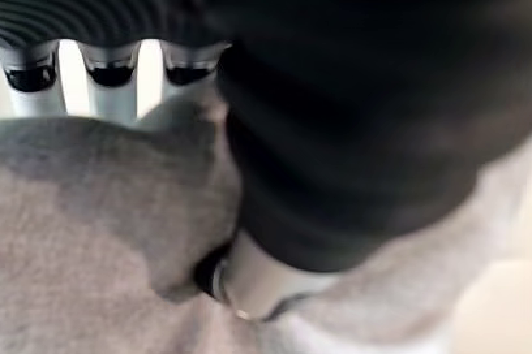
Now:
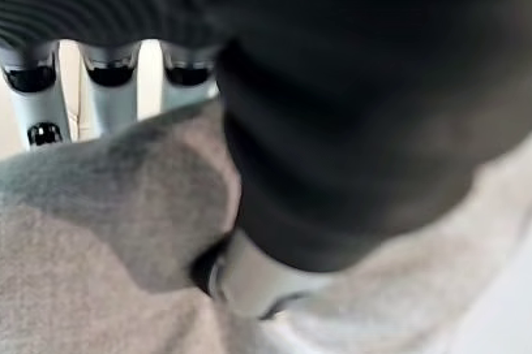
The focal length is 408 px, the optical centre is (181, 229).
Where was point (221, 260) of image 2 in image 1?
moved
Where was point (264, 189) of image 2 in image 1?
on the gripper
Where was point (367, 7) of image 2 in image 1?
on the gripper
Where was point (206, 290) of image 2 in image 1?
moved
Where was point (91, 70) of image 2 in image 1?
on the gripper
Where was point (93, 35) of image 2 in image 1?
on the gripper
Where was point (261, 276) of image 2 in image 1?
moved
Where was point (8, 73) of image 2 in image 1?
on the gripper
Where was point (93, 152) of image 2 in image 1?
moved
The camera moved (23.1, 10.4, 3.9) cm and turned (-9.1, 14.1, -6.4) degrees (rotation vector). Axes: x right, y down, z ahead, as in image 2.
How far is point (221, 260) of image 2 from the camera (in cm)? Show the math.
In image 1: it moved, so can't triangulate
Estimated depth ≈ 11.0 cm
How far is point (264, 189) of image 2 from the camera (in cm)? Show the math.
In image 1: it moves with the camera, so can't triangulate
Estimated depth ≈ 7.4 cm
